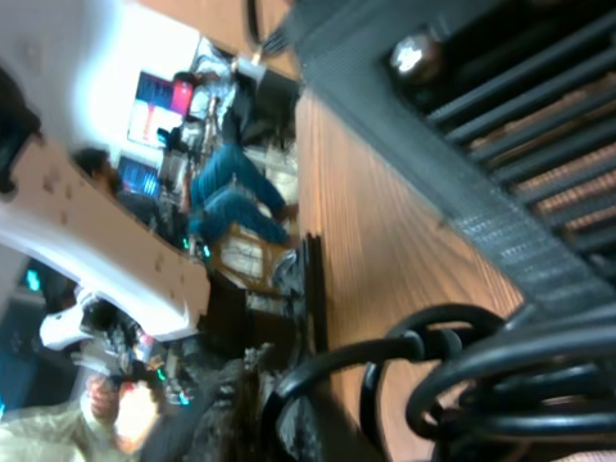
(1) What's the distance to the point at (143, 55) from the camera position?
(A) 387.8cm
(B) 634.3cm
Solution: A
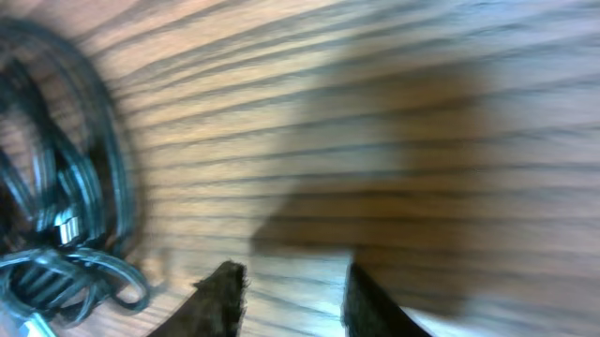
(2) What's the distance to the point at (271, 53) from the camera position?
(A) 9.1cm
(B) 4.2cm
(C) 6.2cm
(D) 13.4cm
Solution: A
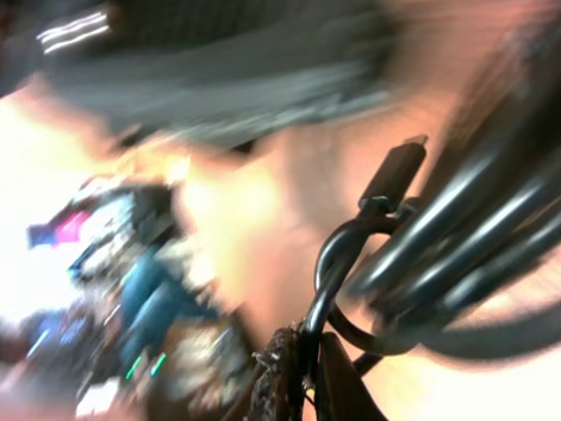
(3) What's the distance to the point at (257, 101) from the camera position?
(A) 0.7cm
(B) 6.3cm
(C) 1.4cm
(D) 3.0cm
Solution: B
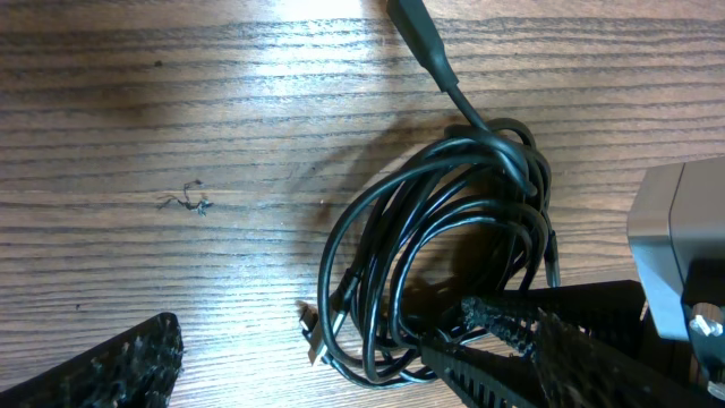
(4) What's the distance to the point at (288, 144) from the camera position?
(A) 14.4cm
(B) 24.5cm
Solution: A
